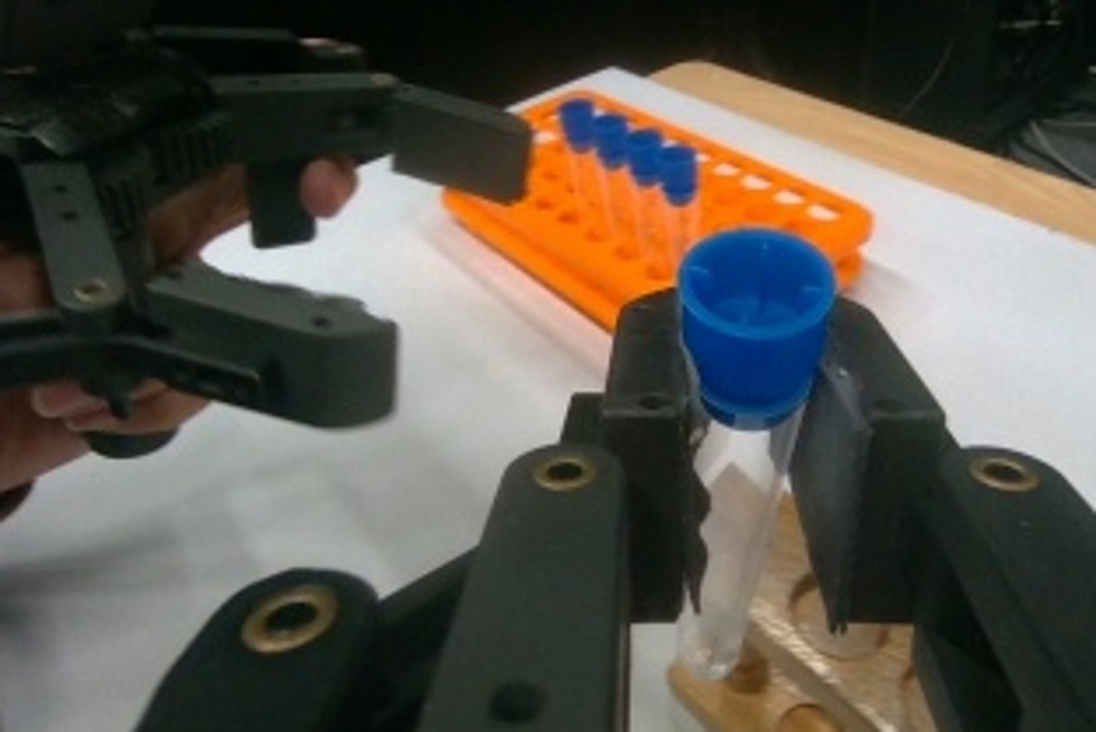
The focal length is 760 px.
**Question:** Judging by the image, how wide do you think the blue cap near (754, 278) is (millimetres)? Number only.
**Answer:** 12

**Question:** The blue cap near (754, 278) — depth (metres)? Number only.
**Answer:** 0.071

